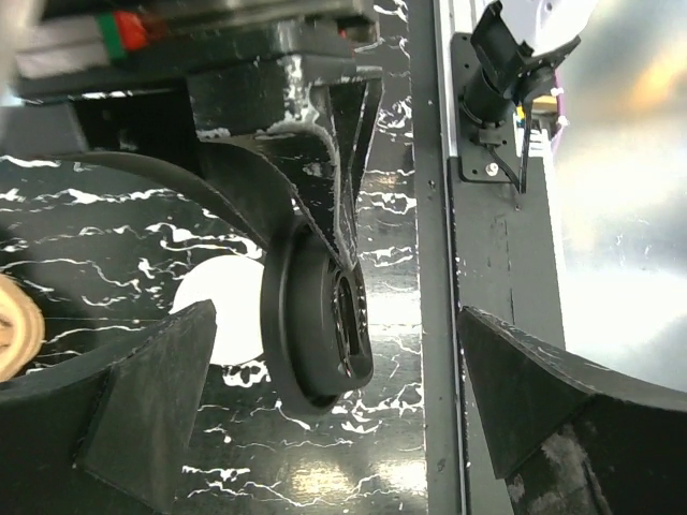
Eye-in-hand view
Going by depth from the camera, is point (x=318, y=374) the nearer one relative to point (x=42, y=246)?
Yes
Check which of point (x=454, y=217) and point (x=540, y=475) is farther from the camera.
Point (x=454, y=217)
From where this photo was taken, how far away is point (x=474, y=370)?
5.3 inches
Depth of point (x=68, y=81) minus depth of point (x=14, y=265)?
-13.1 inches
